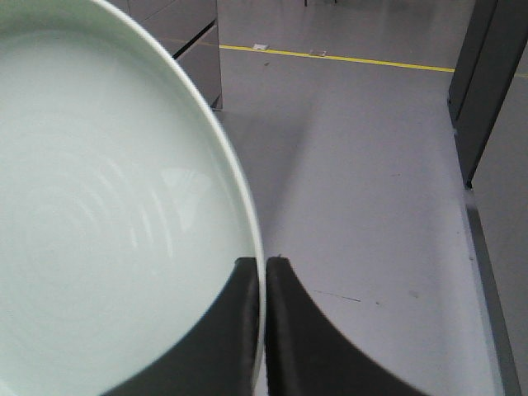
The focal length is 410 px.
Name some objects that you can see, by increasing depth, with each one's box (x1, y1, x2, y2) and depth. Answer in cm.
dark gray panel: [456, 0, 528, 184], 158.6 cm
dark gray panel: [140, 0, 216, 54], 164.2 cm
gray metal cabinet: [110, 0, 222, 108], 171.7 cm
dark gray panel: [177, 26, 221, 105], 191.9 cm
dark gray panel: [449, 0, 497, 125], 230.8 cm

